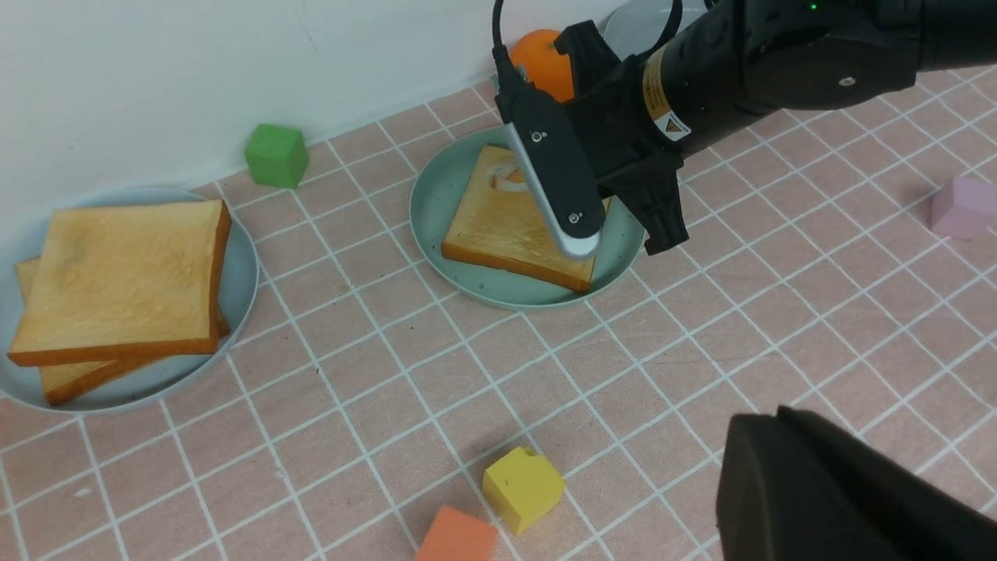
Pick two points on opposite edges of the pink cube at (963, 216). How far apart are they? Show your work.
Physical span: about 5.2 cm
Opposite edges: (962, 238), (966, 178)
Apparent span = sqrt((966 - 962)^2 + (238 - 178)^2) = 60 px
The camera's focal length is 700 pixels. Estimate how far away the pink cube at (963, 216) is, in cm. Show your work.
Depth = focal length * physical span / apparent span = 700 * 5.2 / 60 = 60.7 cm
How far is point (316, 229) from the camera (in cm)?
57.6
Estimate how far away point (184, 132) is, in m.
0.554
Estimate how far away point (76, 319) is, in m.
0.453
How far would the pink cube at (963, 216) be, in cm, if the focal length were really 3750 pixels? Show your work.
Depth = focal length * physical span / apparent span = 3750 * 5.2 / 60 = 325.0 cm
